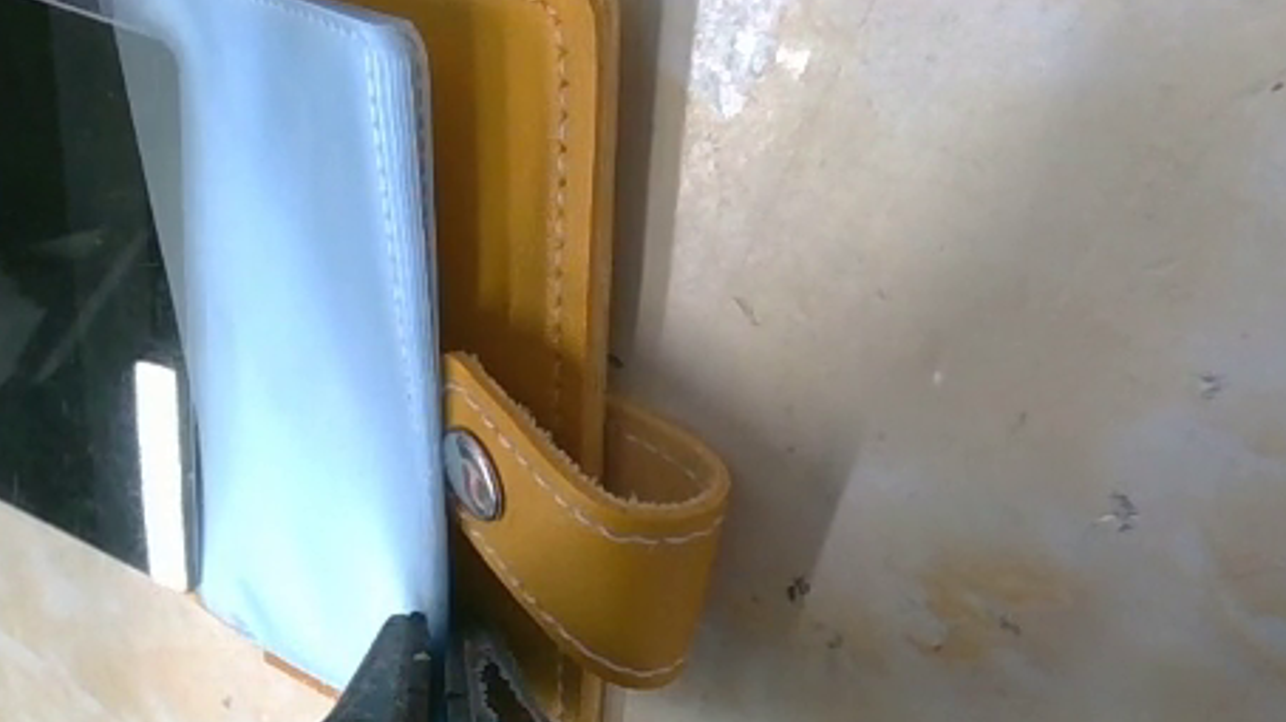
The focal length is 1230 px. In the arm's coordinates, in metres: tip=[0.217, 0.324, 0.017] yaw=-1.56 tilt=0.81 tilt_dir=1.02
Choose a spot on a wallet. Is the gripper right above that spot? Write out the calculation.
Wallet: at (599, 593)
Going straight down, the gripper lands at: (478, 615)
Error right in the picture ≈ 0.030 m
Error up in the picture ≈ 0.025 m
Picture right, in the arm's axes = (cos(yaw), sin(yaw)) = (cos(-1.56), sin(-1.56)) = (0.011, -1.000)
Picture up, in the arm's axes = (-sin(yaw), cos(yaw)) = (1.000, 0.011)
Move = error right · picture right + error up · picture up = 0.030 · (0.011, -1.000) + 0.025 · (1.000, 0.011) = (0.025, -0.030) m
Target = tip + move = (0.217, 0.324) + (0.025, -0.030) = (0.242, 0.294) m
Length of the move = √(0.025² + (-0.030)²) = 0.039 m
Lined up (within 0.02 m)? 0.039 ≥ 0.02, so no
